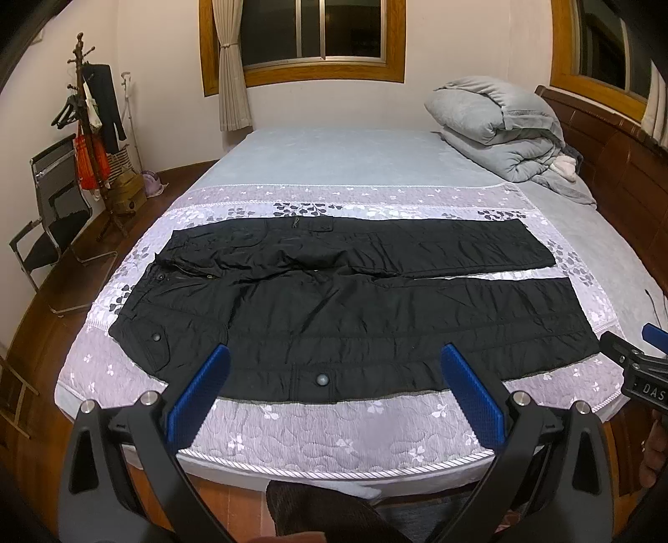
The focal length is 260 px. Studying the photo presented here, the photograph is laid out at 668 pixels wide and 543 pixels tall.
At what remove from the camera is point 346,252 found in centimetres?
45.6

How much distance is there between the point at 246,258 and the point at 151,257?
297 mm

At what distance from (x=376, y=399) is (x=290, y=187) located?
0.700m

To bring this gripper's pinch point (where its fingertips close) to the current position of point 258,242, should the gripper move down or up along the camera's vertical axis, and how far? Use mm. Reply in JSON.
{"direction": "up", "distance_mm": 103}

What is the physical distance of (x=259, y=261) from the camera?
450mm

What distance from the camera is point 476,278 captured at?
44.2 centimetres

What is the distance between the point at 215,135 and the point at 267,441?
7.983 ft

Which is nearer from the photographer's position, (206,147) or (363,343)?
(363,343)

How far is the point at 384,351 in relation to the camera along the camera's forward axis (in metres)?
0.343

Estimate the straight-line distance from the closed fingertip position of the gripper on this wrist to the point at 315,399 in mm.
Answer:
204

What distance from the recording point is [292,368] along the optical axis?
12.56 inches

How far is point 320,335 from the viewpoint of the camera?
0.355 meters

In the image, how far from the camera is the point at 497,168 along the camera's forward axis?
36.05 inches

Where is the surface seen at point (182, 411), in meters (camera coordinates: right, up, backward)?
(-0.050, -0.045, -0.065)

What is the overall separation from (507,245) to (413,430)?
1.614 feet

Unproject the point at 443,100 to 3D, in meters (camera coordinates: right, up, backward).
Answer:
(0.618, 1.003, -1.129)

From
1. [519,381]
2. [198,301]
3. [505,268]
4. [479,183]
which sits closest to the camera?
[519,381]

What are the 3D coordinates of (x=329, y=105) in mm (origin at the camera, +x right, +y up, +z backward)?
(-53, 1388, -1780)

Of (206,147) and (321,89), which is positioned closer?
(321,89)

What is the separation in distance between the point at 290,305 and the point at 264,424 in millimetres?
184

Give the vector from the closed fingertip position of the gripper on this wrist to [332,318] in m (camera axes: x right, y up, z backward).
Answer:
(-0.005, -0.029, -0.245)

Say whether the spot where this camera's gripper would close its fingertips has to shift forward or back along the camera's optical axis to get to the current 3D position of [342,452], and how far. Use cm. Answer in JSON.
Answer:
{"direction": "forward", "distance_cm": 12.2}

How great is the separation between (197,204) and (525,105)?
4.605ft

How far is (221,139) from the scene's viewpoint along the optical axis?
6.362 ft

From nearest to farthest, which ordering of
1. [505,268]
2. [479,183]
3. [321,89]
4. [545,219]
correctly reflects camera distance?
[505,268]
[545,219]
[479,183]
[321,89]

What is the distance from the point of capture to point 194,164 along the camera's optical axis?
6.848 ft
